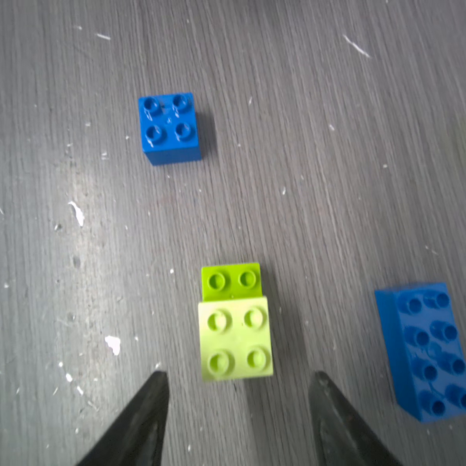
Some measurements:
Along the gripper's forward direction, how far do the fingertips have left to the lime green brick near [231, 281] (centimeters)? Answer: 5.0 cm
To point the jaws dead-on at the lime green brick near [231, 281], how much should they move horizontally and vertically in the tool frame (centimeters)? Answer: Left 0.9 cm and up 0.6 cm
